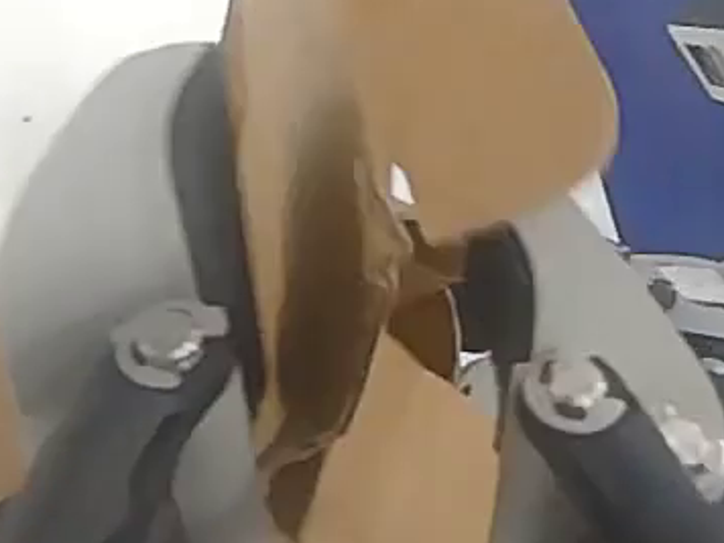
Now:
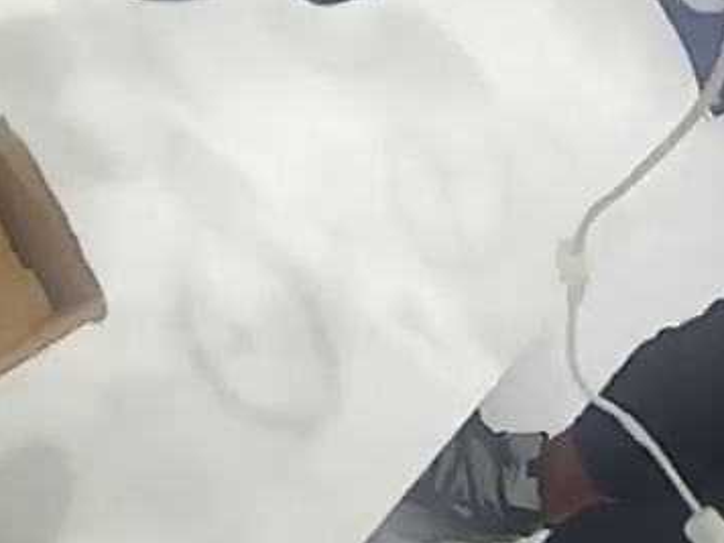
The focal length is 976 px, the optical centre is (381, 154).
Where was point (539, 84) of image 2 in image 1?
hidden
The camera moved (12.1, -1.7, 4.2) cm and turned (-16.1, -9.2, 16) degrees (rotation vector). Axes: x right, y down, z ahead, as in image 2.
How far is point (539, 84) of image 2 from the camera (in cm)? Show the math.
Match in image 1: hidden, so can't triangulate
Estimated depth ≈ 43.2 cm
